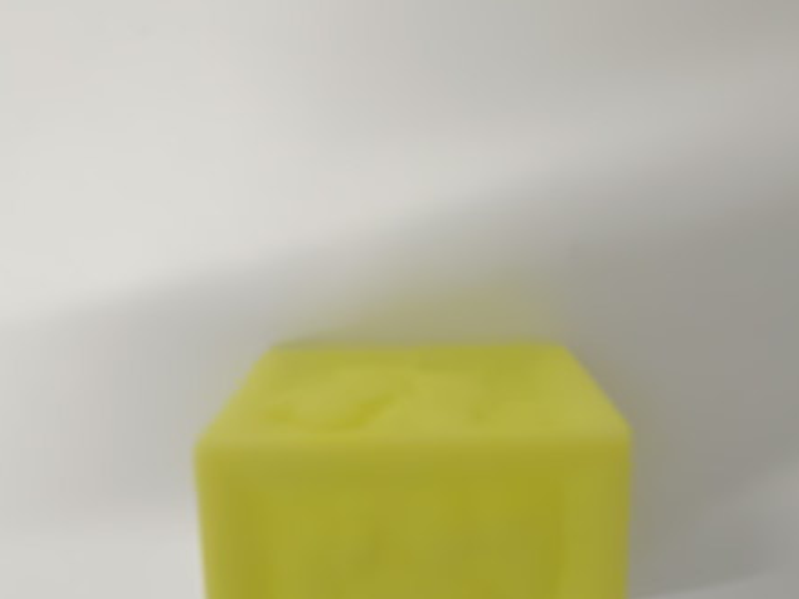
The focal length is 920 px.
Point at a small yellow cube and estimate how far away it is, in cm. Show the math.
Location: (414, 508)
Endpoints: (206, 574), (623, 574)
Span in pixels = 623 - 206 = 417 px
Physical span: about 5.2 cm
Distance = focal length * physical span / span in pixels = 920 * 5.2 / 417 = 11.5 cm
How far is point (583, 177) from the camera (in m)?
0.151
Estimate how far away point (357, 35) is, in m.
0.146
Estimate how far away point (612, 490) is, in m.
0.113
